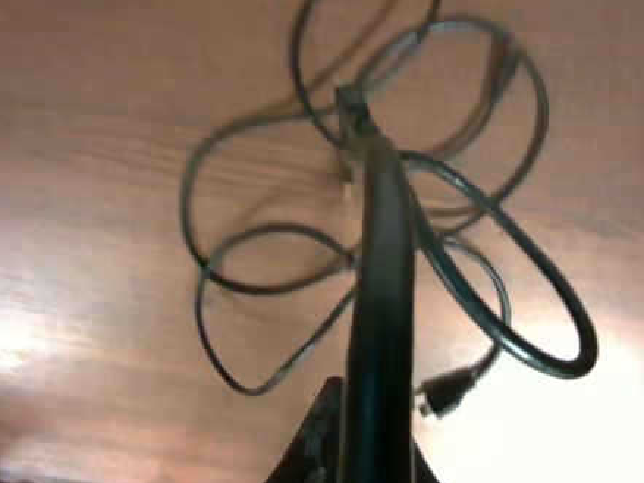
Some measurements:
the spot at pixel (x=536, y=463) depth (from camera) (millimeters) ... 402
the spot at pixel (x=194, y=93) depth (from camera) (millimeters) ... 381
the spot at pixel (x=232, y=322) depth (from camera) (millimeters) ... 414
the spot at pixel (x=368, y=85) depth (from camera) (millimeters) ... 361
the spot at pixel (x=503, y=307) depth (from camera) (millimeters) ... 378
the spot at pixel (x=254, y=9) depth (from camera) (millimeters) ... 362
